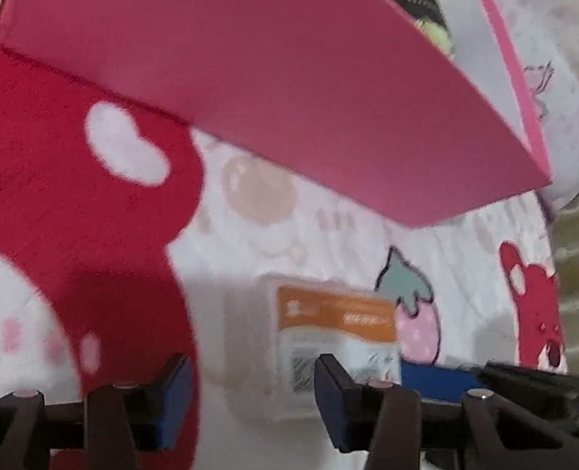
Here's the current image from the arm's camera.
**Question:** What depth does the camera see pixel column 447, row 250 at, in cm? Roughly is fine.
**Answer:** 35

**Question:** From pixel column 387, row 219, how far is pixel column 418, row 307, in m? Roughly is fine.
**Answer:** 0.06

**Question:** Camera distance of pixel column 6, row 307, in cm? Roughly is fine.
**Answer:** 13

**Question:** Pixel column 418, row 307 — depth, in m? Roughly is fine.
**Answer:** 0.29

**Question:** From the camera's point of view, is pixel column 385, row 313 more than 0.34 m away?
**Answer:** No.

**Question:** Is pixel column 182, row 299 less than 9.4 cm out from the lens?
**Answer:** No.

